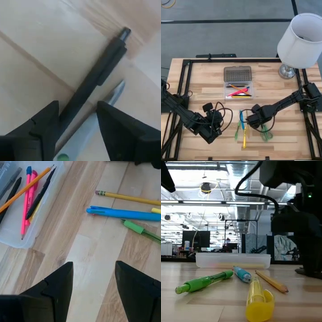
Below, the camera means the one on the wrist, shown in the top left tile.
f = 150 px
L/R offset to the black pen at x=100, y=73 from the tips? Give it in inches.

0.7 in to the right to line up with the black pen at x=100, y=73.

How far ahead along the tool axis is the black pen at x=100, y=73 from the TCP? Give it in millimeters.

The black pen at x=100, y=73: 7 mm.

